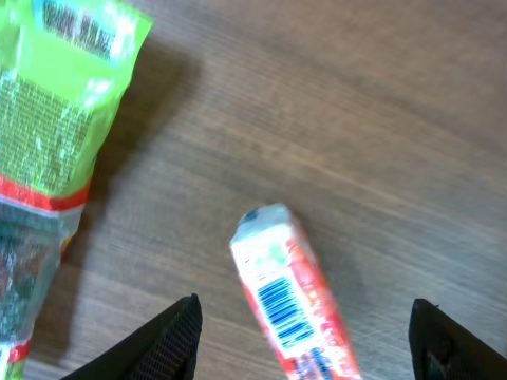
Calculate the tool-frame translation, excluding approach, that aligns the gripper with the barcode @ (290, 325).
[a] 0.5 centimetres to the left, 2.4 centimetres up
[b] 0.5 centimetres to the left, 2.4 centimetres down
[b]
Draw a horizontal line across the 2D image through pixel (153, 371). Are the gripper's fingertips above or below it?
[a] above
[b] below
[a]
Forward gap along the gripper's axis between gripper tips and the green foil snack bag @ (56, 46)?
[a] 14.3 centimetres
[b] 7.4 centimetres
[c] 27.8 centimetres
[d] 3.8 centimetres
[b]
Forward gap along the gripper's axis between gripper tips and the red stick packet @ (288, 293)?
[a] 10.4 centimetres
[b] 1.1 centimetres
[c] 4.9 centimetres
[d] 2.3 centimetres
[d]
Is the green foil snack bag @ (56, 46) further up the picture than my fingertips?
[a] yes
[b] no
[a]
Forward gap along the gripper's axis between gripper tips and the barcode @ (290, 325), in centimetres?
1.9 centimetres.
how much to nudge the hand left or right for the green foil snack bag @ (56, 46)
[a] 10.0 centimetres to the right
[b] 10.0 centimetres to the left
[b]
